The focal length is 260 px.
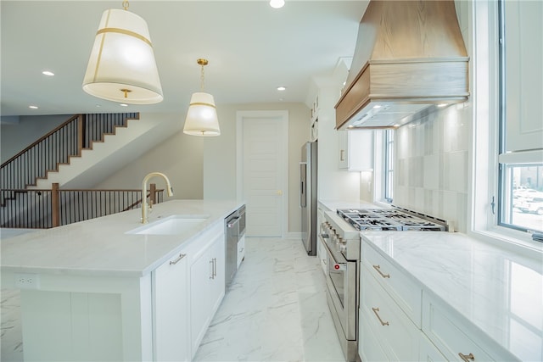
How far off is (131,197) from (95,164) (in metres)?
1.40

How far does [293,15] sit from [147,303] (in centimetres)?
241

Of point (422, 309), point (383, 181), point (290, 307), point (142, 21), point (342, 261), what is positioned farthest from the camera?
point (383, 181)

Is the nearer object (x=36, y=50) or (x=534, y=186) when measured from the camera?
(x=534, y=186)

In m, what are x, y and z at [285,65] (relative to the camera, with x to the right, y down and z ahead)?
(0.18, -1.48, 3.28)

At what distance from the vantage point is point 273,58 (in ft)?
10.0

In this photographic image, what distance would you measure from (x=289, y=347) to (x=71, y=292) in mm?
1483

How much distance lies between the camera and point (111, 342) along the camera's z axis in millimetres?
1247

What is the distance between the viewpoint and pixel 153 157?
707 cm

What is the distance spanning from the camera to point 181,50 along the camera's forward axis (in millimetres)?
2885

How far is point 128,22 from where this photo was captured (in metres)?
1.37

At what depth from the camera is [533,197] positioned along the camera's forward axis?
1.24 meters

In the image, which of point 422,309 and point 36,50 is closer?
point 422,309

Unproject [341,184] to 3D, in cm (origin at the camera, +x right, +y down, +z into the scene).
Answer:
(109, 5, 396)

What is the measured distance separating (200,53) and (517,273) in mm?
3225

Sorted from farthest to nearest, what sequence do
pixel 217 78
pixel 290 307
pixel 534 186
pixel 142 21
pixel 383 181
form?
pixel 217 78, pixel 383 181, pixel 290 307, pixel 142 21, pixel 534 186

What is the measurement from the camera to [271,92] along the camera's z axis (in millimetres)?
4387

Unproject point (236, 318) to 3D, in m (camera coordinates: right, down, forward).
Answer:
(-0.32, 1.24, 2.29)

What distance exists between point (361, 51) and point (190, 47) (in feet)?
6.26

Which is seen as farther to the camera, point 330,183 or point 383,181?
point 330,183

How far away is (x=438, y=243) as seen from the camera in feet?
4.54

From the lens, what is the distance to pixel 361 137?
10.5ft

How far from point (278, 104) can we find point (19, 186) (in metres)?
6.75
